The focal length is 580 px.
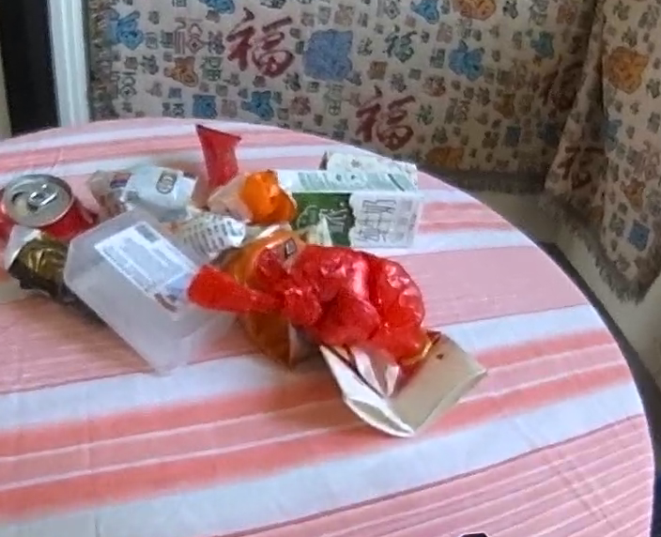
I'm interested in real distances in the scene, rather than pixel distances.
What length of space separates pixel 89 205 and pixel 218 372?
0.201 metres

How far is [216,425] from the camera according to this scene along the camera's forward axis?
0.246m

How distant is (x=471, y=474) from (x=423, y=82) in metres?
0.823

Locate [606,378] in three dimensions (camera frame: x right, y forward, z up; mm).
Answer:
(178, 334, -60)

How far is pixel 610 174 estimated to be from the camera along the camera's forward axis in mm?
954

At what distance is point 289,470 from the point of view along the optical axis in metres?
0.232

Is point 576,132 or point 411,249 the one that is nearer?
point 411,249

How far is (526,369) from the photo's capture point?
0.326m

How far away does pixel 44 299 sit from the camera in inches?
11.78

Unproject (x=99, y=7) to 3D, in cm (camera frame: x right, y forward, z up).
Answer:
(-32.5, 78.0, 42.0)

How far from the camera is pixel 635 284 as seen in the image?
0.935 m

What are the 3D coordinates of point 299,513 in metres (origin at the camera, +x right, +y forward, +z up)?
(-0.010, 0.215, -0.097)

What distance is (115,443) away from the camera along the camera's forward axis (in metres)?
0.226

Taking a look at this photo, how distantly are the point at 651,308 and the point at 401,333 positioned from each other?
849mm

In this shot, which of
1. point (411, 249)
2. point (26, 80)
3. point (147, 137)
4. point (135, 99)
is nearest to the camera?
point (411, 249)

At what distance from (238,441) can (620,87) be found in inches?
37.17

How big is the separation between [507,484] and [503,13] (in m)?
0.878

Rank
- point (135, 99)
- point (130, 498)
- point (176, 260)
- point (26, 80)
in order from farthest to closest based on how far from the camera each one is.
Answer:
point (135, 99) → point (26, 80) → point (176, 260) → point (130, 498)

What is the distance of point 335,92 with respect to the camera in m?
0.944

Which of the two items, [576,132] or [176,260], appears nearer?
[176,260]

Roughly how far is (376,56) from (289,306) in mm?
765

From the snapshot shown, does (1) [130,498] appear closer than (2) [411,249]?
Yes

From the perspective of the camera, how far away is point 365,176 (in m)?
0.398
